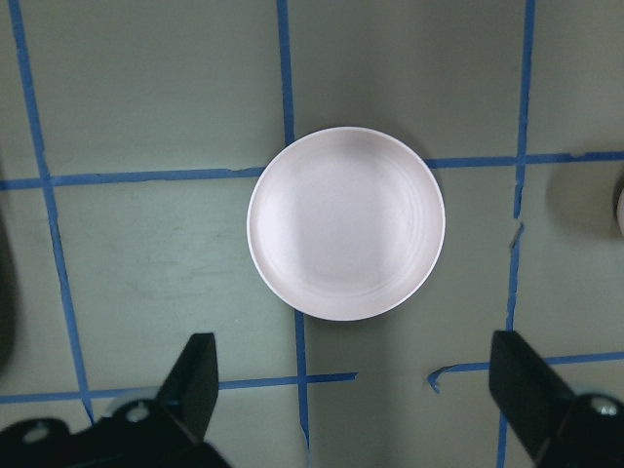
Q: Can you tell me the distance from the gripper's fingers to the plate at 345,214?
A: That's about 12.5 inches.
